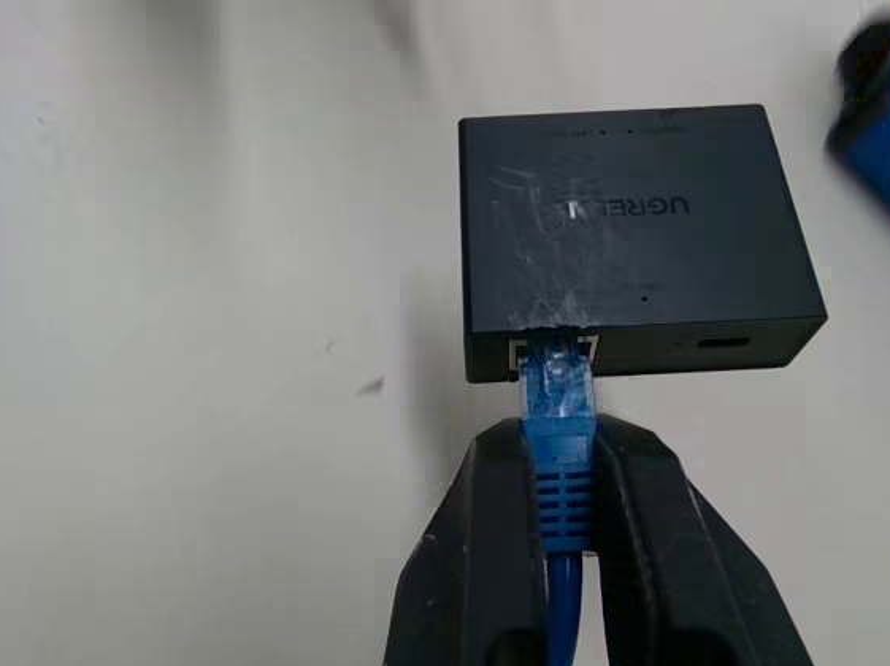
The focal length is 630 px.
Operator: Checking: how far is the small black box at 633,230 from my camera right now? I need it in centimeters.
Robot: About 9.9 centimeters
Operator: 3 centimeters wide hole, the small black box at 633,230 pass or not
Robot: No
